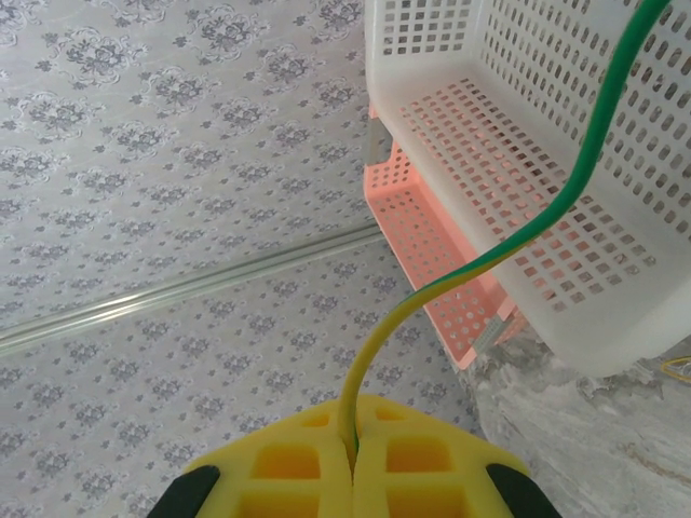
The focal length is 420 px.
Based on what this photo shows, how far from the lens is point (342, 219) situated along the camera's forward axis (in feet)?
2.844

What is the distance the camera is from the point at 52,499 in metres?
0.669

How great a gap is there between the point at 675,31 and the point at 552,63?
0.096 meters

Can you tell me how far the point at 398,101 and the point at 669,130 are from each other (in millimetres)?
230

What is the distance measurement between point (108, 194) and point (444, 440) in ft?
2.046

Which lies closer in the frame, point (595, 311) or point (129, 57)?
point (595, 311)

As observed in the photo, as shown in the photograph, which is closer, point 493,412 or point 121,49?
point 121,49

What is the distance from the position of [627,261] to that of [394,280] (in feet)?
1.978

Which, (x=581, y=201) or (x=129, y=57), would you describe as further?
(x=129, y=57)

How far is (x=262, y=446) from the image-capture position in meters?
0.070

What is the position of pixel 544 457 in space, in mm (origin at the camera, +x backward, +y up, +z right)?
(-528, -250, 250)

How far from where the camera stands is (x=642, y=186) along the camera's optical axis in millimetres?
286

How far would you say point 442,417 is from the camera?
0.759m

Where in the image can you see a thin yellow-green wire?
(523,237)

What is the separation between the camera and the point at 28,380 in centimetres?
74.9

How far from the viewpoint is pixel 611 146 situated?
30.0 cm

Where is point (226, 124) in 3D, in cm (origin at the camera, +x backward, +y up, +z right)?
(-54.8, 17.6, -15.8)

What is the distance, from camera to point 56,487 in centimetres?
67.6
